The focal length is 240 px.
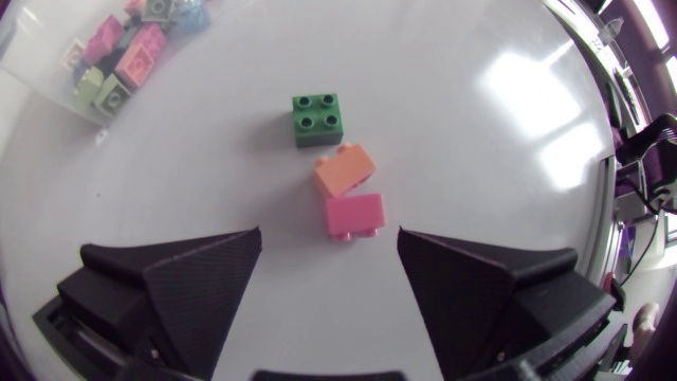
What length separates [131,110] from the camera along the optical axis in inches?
6.58

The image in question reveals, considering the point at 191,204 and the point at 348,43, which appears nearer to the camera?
the point at 191,204

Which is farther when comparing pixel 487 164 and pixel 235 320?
pixel 487 164

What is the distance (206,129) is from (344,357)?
0.196m

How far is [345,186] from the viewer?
0.434 ft

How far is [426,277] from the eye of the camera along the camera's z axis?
7.8 cm

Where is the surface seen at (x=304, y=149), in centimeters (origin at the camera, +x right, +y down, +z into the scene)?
(-1.7, -1.6, 16.8)

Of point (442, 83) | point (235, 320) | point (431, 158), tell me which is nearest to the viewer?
point (235, 320)

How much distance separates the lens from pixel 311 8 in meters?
0.212

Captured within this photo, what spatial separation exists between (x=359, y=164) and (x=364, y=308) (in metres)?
0.096

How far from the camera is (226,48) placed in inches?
7.49

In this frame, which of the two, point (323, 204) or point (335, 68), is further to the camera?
point (335, 68)

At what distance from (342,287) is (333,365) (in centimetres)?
6.2

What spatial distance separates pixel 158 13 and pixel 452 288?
298mm

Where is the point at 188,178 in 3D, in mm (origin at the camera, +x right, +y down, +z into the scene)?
(-103, 4, 156)

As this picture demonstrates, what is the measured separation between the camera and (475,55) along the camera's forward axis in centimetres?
21.5

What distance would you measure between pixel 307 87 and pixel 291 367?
213 millimetres

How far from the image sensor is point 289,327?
5.30 inches

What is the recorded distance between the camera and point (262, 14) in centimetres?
20.6

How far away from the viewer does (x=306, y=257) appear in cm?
14.9

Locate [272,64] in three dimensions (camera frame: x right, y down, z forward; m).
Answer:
(-0.048, -0.093, 0.187)

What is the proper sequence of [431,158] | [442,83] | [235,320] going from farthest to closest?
1. [442,83]
2. [431,158]
3. [235,320]

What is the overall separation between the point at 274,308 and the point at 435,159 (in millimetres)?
160
